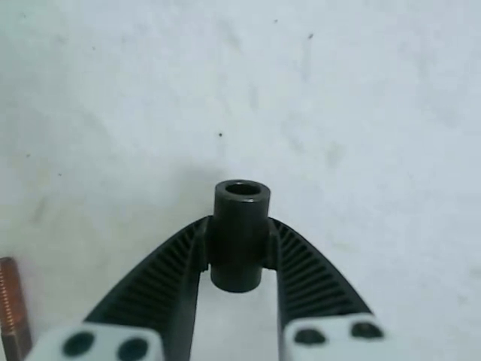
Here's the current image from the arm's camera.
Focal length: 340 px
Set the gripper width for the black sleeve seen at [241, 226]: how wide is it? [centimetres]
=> 2.2 cm
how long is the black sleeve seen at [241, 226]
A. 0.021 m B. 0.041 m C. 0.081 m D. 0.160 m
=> B
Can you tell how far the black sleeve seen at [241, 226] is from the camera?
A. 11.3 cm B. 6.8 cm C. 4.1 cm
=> A
